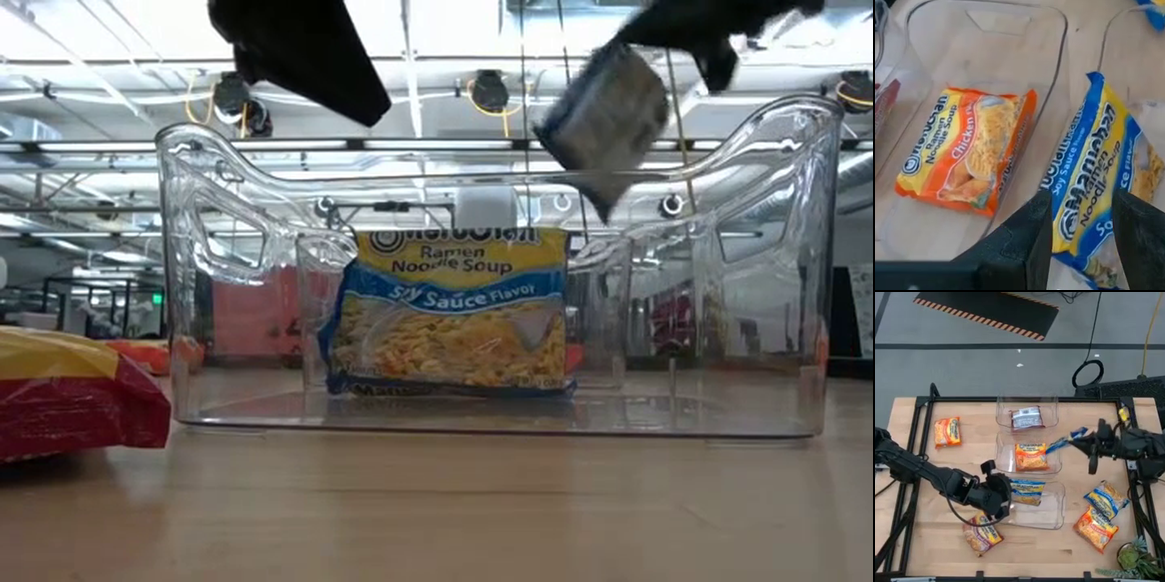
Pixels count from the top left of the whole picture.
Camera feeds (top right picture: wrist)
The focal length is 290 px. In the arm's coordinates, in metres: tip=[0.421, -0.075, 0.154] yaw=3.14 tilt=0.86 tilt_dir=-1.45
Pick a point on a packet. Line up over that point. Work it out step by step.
Packet: pixel (1096, 185)
Spot straight below the gripper: (1093, 248)
Gap right in the picture ≈ 0.004 m
Gap up in the picture ≈ 0.038 m
Picture right, in the arm's axes = (cos(yaw), sin(yaw)) = (cos(3.14), sin(3.14)) = (-1.000, 0.002)
Picture up, in the arm's axes = (-sin(yaw), cos(yaw)) = (-0.002, -1.000)
Move = gap right × picture right + gap up × picture up = 0.004 × (-1.000, 0.002) + 0.038 × (-0.002, -1.000) = (-0.004, -0.038) m
Target = tip + move = (0.421, -0.075) + (-0.004, -0.038) = (0.417, -0.113) m
Length of the move = √((-0.004)² + (-0.038)²) = 0.038 m
Lined up already (within 0.02 m)? 0.038 ≥ 0.02, so no
